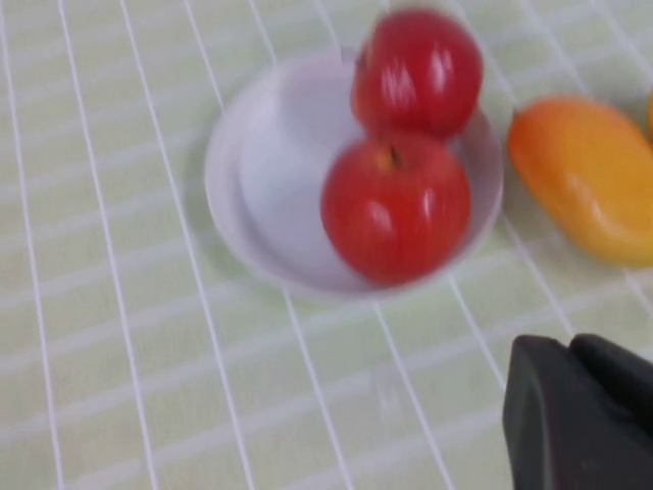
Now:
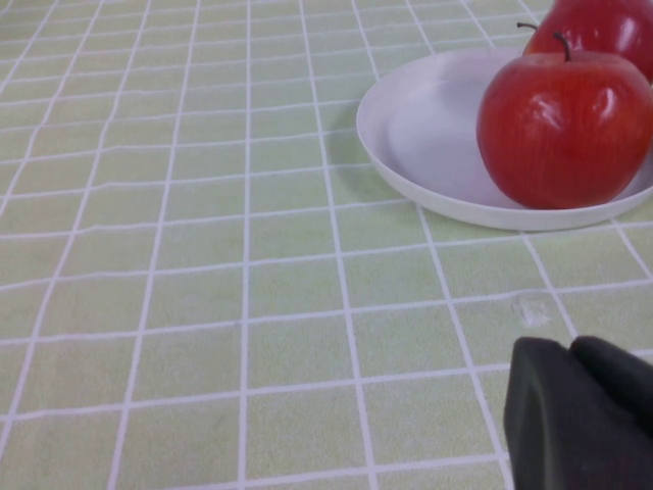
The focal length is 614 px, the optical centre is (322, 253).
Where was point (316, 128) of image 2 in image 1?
[168, 181]
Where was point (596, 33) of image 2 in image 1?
[416, 93]
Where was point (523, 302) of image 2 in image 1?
[378, 386]
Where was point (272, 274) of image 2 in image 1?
[163, 392]
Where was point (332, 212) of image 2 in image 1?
[204, 302]
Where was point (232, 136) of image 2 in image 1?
[84, 208]
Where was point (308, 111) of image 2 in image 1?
[156, 158]
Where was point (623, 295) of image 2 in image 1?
[457, 359]
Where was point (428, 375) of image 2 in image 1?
[310, 479]
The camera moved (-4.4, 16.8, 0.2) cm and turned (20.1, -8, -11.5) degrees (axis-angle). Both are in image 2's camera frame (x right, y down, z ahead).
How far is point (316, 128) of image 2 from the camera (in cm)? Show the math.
Match in image 1: (168, 181)
Lens distortion: small
With the camera's turn undone = (168, 181) rotated by (-20.1, 8, 11.5) degrees = (251, 377)
Shift in y = 377 - 128 = 249 px
Pixels from centre = 377 - 253 = 124 px
Depth = (focal length × move down - pixels from centre × move ahead) / shift = (614 × 16.8 - 124 × 0.2) / 249 = (10315.2 - 24.8) / 249 = 10290.4 / 249 = 41.3 cm
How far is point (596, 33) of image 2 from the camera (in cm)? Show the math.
Match in image 1: (416, 93)
Lens distortion: small
With the camera's turn undone = (416, 93) rotated by (-20.1, 8, 11.5) degrees = (512, 340)
Shift in y = 340 - 33 = 307 px
Pixels from centre = 340 - 253 = 87 px
Depth = (focal length × move down - pixels from centre × move ahead) / shift = (614 × 16.8 - 87 × 0.2) / 307 = (10315.2 - 17.4) / 307 = 10297.8 / 307 = 33.5 cm
